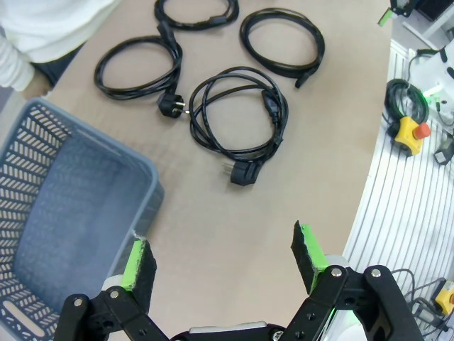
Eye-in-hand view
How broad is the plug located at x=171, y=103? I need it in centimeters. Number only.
3.9

